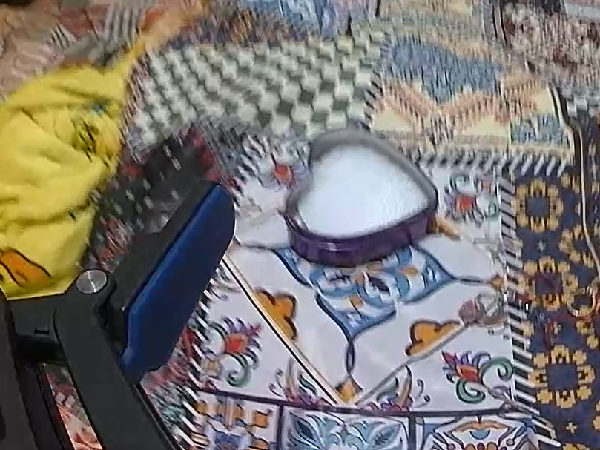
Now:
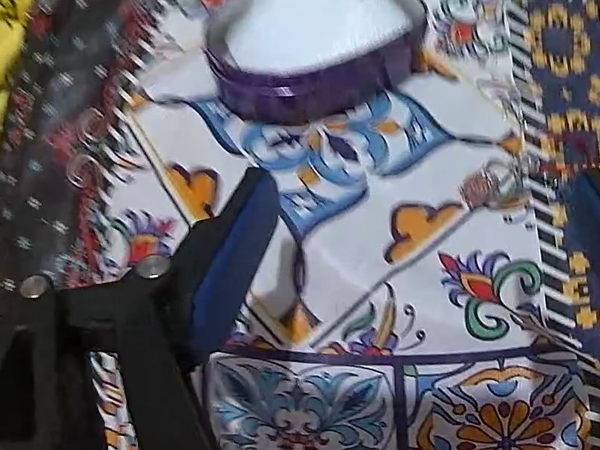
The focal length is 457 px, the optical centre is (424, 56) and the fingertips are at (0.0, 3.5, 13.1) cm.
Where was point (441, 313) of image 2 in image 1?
[440, 385]
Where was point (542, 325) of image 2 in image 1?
[511, 398]
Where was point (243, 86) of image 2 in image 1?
[310, 240]
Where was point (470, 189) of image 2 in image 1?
[466, 312]
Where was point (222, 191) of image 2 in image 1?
[298, 309]
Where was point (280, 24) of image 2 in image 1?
[335, 198]
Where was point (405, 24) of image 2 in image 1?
[423, 202]
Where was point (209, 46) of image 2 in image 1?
[285, 211]
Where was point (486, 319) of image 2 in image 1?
[470, 391]
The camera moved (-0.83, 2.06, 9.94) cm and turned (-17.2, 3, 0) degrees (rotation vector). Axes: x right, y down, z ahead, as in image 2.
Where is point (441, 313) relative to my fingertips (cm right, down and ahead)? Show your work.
Match in image 1: (440, 385)
Lens distortion: too large to triangulate
Estimated depth ~ 13.7 cm
Right of the camera ~ 0.6 cm
Down from the camera ~ 8.7 cm
From the fingertips = (right, down, depth) - fingertips = (0.6, 8.7, 13.7) - (0.0, 3.5, 13.1) = (0.6, 5.2, 0.6) cm
Would closing now pinch that exact spot? no
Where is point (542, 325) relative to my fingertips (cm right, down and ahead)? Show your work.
Match in image 1: (511, 398)
Lens distortion: too large to triangulate
Estimated depth ~ 14.8 cm
Right of the camera ~ 4.5 cm
Down from the camera ~ 10.3 cm
From the fingertips = (right, down, depth) - fingertips = (4.5, 10.3, 14.8) - (0.0, 3.5, 13.1) = (4.5, 6.8, 1.7) cm
Would closing now pinch that exact spot? no
